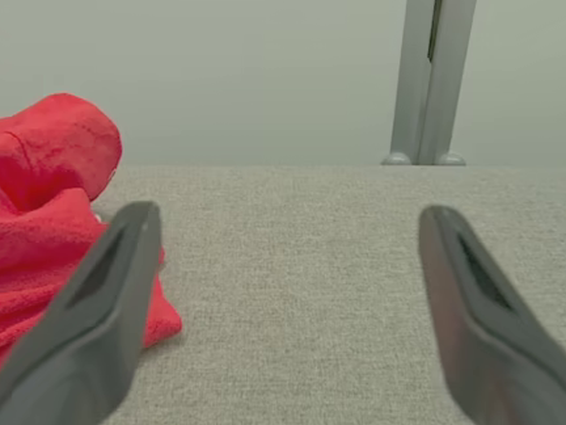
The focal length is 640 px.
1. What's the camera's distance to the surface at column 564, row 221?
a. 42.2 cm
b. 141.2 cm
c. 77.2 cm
a. 42.2 cm
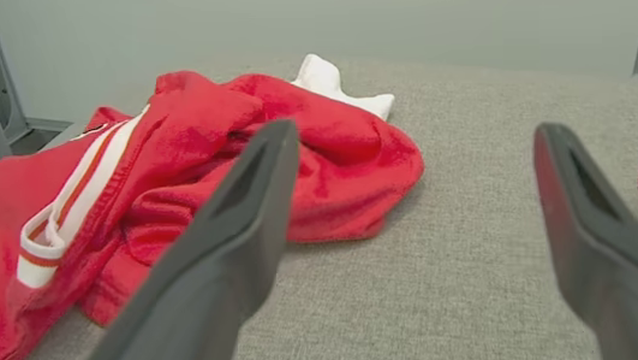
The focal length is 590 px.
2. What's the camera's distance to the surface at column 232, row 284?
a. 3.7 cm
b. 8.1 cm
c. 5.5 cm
b. 8.1 cm
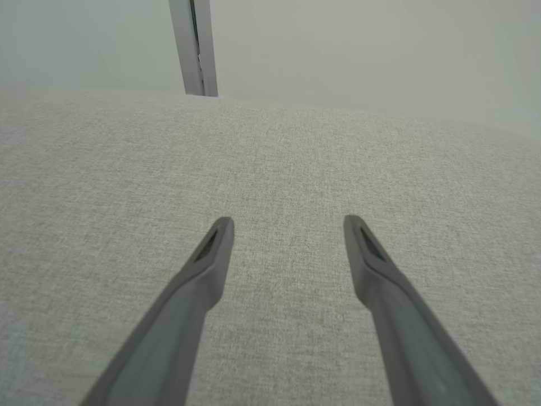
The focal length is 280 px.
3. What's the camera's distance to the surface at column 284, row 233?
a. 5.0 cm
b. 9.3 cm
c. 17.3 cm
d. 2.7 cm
c. 17.3 cm
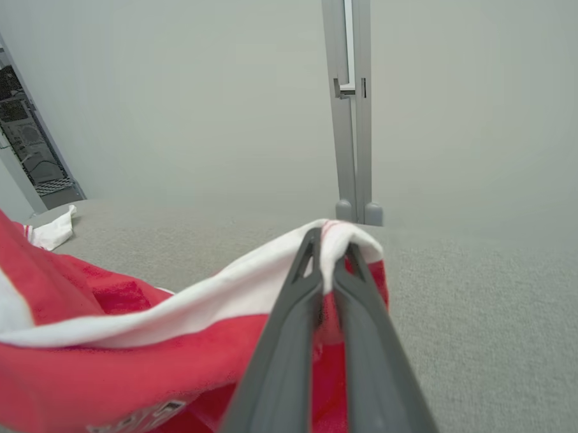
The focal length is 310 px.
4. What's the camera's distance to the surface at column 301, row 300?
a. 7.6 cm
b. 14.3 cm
a. 7.6 cm
